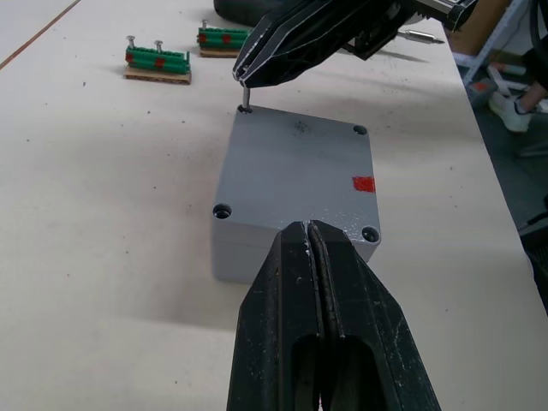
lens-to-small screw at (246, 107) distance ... 0.174 m
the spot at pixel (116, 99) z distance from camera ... 0.240 m
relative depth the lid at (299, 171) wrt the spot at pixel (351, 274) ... 0.087 m
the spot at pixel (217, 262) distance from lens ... 0.156 m
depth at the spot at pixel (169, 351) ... 0.149 m
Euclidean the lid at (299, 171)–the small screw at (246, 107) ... 0.047 m
